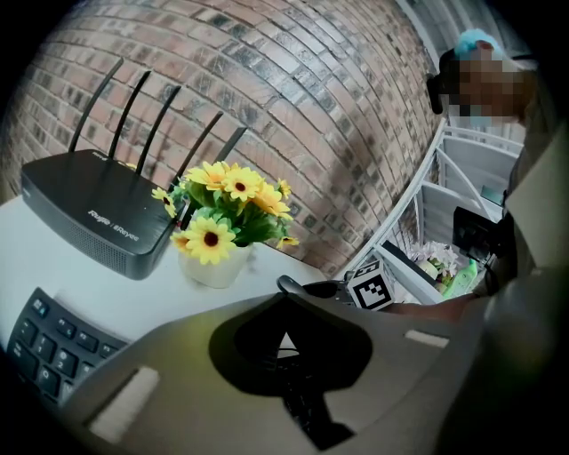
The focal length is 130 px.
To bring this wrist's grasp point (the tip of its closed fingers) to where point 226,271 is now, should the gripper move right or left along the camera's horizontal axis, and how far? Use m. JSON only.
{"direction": "left", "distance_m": 0.088}

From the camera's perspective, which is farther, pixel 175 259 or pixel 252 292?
pixel 252 292

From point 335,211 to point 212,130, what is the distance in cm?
44.8

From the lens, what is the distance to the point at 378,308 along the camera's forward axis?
17.2 cm

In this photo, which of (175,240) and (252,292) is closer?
(175,240)

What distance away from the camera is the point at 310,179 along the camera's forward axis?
380mm

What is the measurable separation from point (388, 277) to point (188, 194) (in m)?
0.311

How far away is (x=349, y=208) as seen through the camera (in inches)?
18.93

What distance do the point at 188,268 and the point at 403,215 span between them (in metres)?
0.996

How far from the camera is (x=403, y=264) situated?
16.80 inches

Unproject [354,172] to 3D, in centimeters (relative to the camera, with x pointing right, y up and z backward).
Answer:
(24.5, 18.4, -41.5)

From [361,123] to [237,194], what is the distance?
480 millimetres

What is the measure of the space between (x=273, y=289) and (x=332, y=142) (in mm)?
423

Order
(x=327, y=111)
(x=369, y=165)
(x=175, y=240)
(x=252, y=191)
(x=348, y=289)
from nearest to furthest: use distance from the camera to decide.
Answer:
(x=175, y=240) < (x=252, y=191) < (x=348, y=289) < (x=327, y=111) < (x=369, y=165)

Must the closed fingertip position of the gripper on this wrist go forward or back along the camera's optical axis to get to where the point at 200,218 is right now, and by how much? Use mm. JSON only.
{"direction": "back", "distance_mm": 20}

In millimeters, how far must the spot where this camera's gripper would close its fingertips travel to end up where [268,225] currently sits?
104

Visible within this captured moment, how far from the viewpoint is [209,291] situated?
0.167m

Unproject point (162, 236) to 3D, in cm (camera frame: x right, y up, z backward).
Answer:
(-15.8, -1.4, -14.0)

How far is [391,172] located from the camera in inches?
18.56

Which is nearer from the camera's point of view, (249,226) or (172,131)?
(249,226)

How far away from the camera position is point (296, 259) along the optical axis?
50.0 centimetres

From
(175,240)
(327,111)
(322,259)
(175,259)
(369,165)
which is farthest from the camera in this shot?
(322,259)

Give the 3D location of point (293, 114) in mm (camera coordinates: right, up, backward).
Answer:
(27, 286, -284)

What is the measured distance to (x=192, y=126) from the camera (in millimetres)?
230

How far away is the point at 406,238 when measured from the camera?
2.654 feet

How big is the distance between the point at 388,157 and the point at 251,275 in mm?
652

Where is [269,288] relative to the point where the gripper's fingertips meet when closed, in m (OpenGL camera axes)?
(-0.036, -0.079, -0.157)
